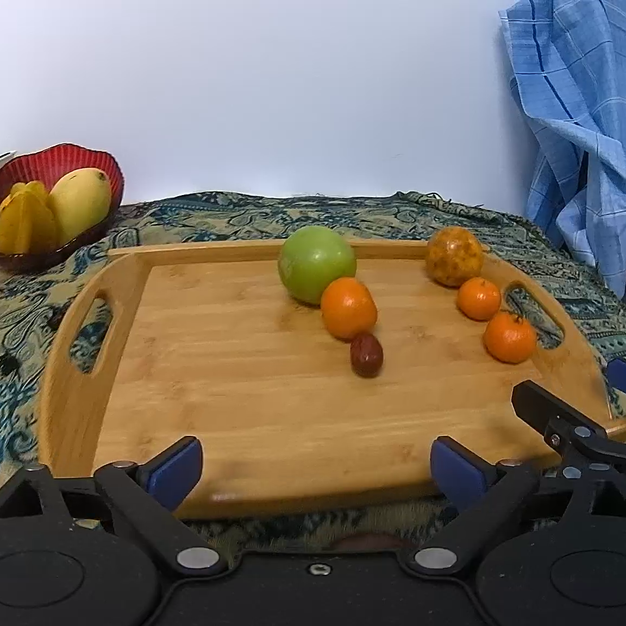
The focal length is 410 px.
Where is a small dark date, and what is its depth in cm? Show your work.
Position in the image: (366, 355)
Opposite edges: (366, 332), (366, 378)
Apparent size = 378 - 332 = 46 px
Actual size: about 3.0 cm
Depth = focal length * actual size / apparent size = 410 * 3.0 / 46 = 26.7 cm
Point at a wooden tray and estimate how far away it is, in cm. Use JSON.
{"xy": [235, 392], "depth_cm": 24.3}
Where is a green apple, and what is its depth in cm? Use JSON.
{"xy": [316, 265], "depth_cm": 28.6}
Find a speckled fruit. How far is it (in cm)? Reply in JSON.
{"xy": [455, 257], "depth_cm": 33.0}
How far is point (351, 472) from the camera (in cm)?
18.3
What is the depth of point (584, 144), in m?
0.502
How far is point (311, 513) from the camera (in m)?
0.195
